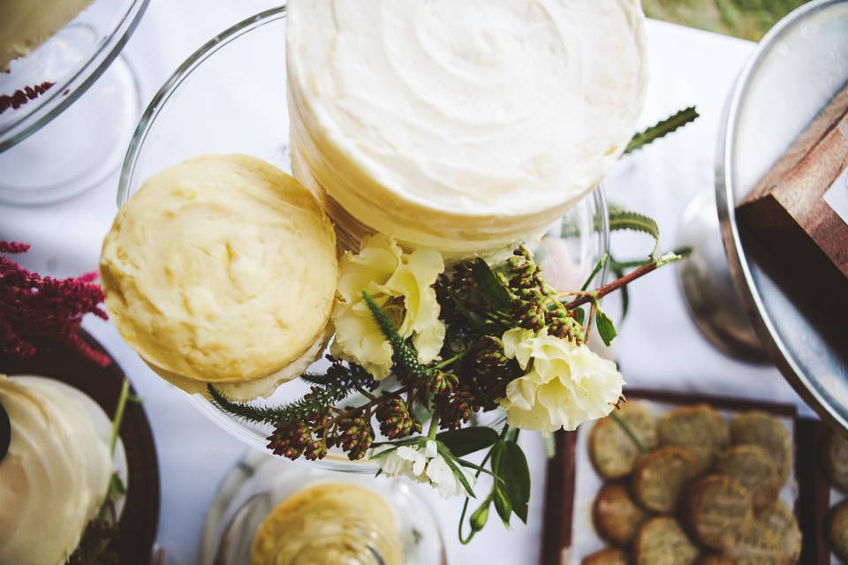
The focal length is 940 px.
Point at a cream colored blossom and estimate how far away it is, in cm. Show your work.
Location: (393, 297)
Edge pixels: (372, 373), (398, 246)
Size in pixels = √((398 − 372)² + (373 − 246)²) = 130 px
Physical size ≈ 6.2 cm
Depth = focal length × physical size / size in pixels = 940 × 6.2 / 130 = 44.8 cm
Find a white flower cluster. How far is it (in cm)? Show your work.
Location: (424, 467)
Edge pixels: (374, 449), (473, 485)
Size in pixels = √((473 − 374)² + (485 − 449)²) = 105 px
Physical size ≈ 5.1 cm
Depth = focal length × physical size / size in pixels = 940 × 5.1 / 105 = 45.7 cm
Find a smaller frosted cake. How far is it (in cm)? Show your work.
Location: (222, 274)
Edge pixels: (163, 170), (282, 380)
Size in pixels = √((282 − 163)² + (380 − 170)²) = 241 px
Physical size ≈ 11.5 cm
Depth = focal length × physical size / size in pixels = 940 × 11.5 / 241 = 44.9 cm
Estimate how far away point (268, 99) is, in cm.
62.7
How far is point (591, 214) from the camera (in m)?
0.641
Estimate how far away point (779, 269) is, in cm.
65.7
